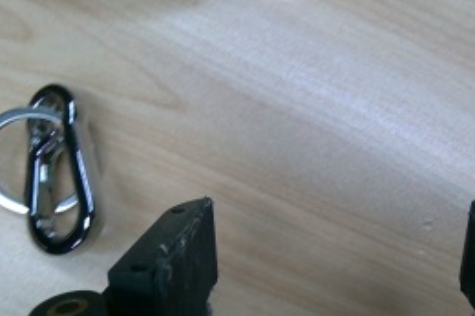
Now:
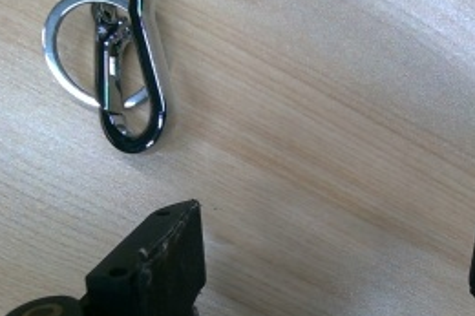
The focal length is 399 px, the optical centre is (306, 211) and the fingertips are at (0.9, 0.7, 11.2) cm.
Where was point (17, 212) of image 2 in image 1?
out of view
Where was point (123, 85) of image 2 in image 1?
[55, 191]
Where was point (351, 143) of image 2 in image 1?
[285, 232]
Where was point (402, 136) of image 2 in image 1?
[333, 221]
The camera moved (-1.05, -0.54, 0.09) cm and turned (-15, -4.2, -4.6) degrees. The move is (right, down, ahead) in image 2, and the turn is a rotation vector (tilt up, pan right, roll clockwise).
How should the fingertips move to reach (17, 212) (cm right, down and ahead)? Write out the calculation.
Match in image 1: out of view, so can't triangulate
Depth by eye ≈ 11.8 cm
Right of the camera = (x - centre x) × depth / focal length = (17 - 306) × 11.8 / 399 = -8.5 cm
Down from the camera = (y - centre y) × depth / focal length = (212 - 211) × 11.8 / 399 = 0.0 cm
Offset = (right, down, depth) - fingertips = (-8.5, 0.0, 11.8) - (0.9, 0.7, 11.2) = (-9.4, -0.7, 0.6) cm
Would the fingertips close on that exact spot? no
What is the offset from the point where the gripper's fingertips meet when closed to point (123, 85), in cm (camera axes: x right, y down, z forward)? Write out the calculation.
Match in image 1: (55, 191)
Lens distortion: small
Corrected for the turn = (55, 191) rotated by (15, 4.2, 4.6) degrees = (89, 66)
Parallax in x = 89 - 123 = -34 px
Pixels from centre = 89 - 306 = -217 px
Depth = (focal length × move right - pixels from centre × move ahead) / parallax = (399 × (-1.05) - (-217) × 0.09) / (-34) = (-418.95 - (-19.53)) / (-34) = -399.42 / (-34) = 11.7 cm
Right of the camera = (x - centre x) × depth / focal length = (123 - 306) × 11.7 / 399 = -5.4 cm
Down from the camera = (y - centre y) × depth / focal length = (85 - 211) × 11.7 / 399 = -3.7 cm
Offset = (right, down, depth) - fingertips = (-5.4, -3.7, 11.7) - (0.9, 0.7, 11.2) = (-6.3, -4.4, 0.5) cm
Would the fingertips close on that exact spot? no
